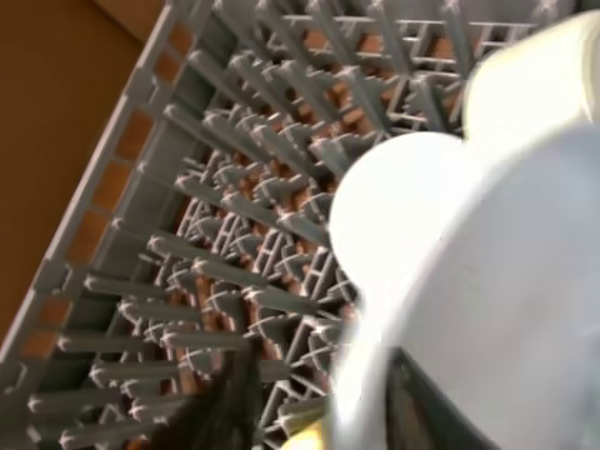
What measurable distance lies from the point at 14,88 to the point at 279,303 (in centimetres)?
44.7

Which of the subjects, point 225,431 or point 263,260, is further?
point 263,260

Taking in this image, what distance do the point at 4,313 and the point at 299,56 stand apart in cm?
47.9

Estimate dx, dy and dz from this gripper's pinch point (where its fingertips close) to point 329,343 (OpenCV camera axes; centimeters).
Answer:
(1.8, 5.3, 20.2)

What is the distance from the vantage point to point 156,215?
42.5 centimetres

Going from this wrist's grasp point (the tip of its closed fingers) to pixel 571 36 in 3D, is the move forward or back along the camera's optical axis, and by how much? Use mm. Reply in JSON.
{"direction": "forward", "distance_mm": 66}

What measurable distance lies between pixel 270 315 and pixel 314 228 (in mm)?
92

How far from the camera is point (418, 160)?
22.1 centimetres

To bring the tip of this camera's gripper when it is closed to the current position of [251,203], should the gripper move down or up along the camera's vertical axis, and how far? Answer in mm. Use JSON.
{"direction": "up", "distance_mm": 50}

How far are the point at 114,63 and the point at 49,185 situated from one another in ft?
0.616

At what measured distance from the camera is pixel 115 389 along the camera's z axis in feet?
1.298

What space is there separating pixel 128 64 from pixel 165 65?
0.225m

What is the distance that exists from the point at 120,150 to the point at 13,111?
8.21 inches

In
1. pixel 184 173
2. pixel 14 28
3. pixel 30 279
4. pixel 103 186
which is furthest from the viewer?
pixel 30 279

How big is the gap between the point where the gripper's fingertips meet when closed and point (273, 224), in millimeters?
243

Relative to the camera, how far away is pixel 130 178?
398 mm

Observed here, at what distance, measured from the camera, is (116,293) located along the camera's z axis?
15.03 inches

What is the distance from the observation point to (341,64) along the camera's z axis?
356 mm

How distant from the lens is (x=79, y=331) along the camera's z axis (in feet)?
1.319

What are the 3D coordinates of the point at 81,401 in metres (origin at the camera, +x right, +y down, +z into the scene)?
(-0.193, 0.157, 0.366)

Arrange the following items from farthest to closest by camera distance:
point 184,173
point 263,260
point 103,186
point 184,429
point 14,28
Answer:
point 14,28 → point 184,173 → point 103,186 → point 263,260 → point 184,429

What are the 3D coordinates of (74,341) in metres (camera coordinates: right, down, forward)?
(-0.185, 0.096, 0.342)

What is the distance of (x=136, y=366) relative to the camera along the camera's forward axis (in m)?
0.334

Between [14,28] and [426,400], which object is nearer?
[426,400]

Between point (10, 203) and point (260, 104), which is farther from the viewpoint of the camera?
point (10, 203)

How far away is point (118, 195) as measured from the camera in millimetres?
402

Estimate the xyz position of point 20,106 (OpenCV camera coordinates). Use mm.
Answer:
(-335, -142, 501)
